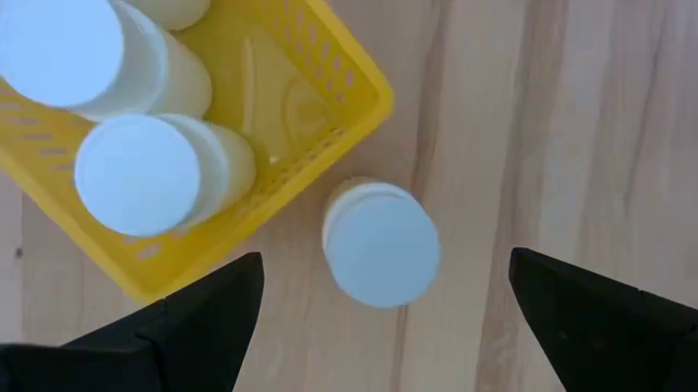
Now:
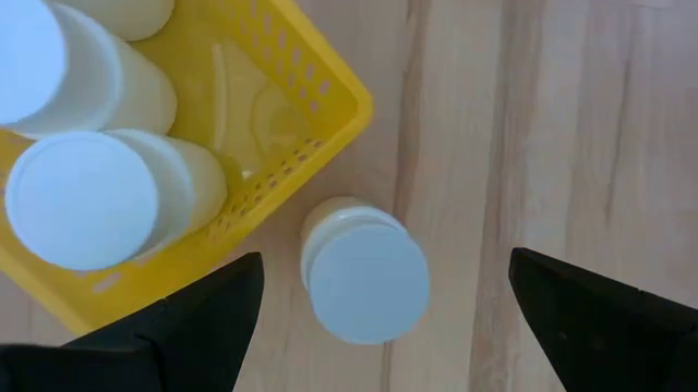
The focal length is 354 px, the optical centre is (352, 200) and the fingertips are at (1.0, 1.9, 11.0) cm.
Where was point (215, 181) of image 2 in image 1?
[246, 163]
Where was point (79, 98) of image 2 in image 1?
[131, 84]
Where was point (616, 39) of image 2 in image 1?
[645, 32]
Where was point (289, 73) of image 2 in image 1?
[317, 64]
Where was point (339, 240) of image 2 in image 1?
[358, 212]
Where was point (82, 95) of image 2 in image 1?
[135, 80]
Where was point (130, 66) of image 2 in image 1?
[173, 55]
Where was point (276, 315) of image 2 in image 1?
[299, 281]
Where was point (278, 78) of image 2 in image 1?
[306, 70]
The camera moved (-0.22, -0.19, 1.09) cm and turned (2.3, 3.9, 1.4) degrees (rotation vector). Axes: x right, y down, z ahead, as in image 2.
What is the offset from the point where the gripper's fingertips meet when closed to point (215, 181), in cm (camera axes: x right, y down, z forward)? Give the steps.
In image 1: (246, 163)
Lens distortion: small
Corrected for the turn = (246, 163) rotated by (-2.3, -3.9, -1.4) degrees = (219, 180)
Disparity in x = 219 - 215 = 4 px, too small to triangulate
Depth by eye ≈ 14.4 cm
Right of the camera = (x - centre x) × depth / focal length = (215 - 352) × 14.4 / 354 = -5.6 cm
Down from the camera = (y - centre y) × depth / focal length = (181 - 200) × 14.4 / 354 = -0.8 cm
Offset = (right, down, depth) - fingertips = (-5.6, -0.8, 14.4) - (1.0, 1.9, 11.0) = (-6.6, -2.7, 3.4) cm
Between the fingers? no
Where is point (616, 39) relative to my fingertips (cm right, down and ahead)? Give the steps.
In image 1: (645, 32)
Lens distortion: small
Corrected for the turn = (645, 32) rotated by (-2.3, -3.9, -1.4) degrees = (598, 51)
Disparity in x = 598 - 616 = -18 px
Pixels from centre = 598 - 352 = 246 px
Depth = (focal length × move right - pixels from centre × move ahead) / disparity = (354 × (-0.22) - 246 × 1.09) / (-18) = (-77.88 - 268.14) / (-18) = -346.02 / (-18) = 19.2 cm
Right of the camera ≈ 14.6 cm
Down from the camera ≈ -8.8 cm
Offset = (right, down, depth) - fingertips = (14.6, -8.8, 19.2) - (1.0, 1.9, 11.0) = (13.6, -10.7, 8.2) cm
Between the fingers? no
